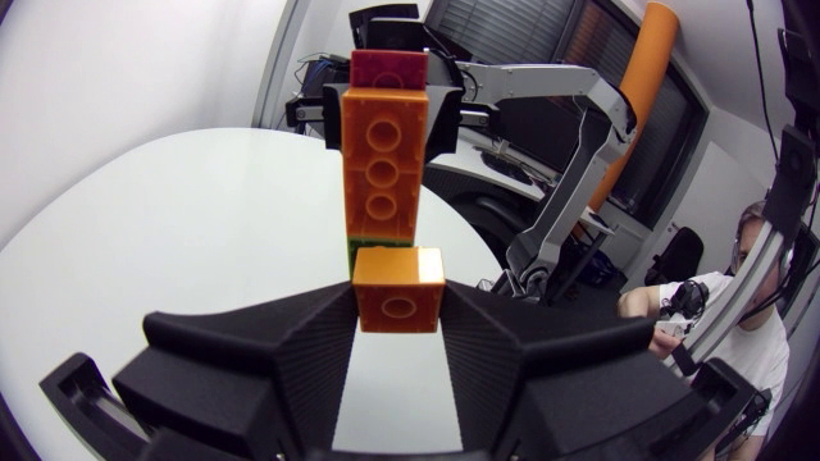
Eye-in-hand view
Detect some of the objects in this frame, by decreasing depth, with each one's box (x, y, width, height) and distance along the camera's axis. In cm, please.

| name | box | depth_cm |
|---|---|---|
| black keyboard | [480, 151, 53, 35] | 154.2 |
| white desk | [428, 137, 186, 99] | 143.0 |
| black office chair | [423, 166, 115, 102] | 102.7 |
| green toy brick | [347, 237, 66, 40] | 12.3 |

